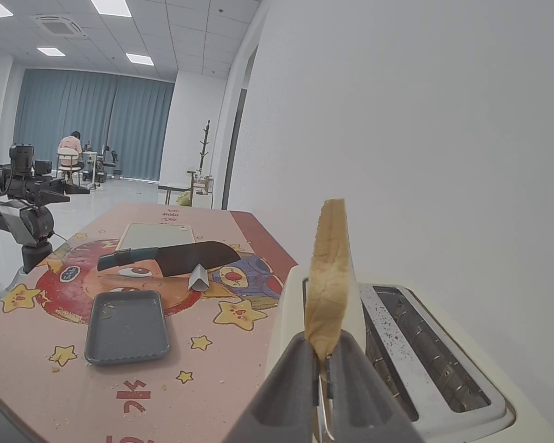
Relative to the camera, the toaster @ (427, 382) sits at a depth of 4 in.
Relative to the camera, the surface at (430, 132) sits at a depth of 11 in.
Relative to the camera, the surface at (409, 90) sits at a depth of 12 in.
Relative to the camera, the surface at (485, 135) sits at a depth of 8 in.
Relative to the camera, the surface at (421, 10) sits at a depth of 10 in.
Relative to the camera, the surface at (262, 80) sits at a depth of 52 in.
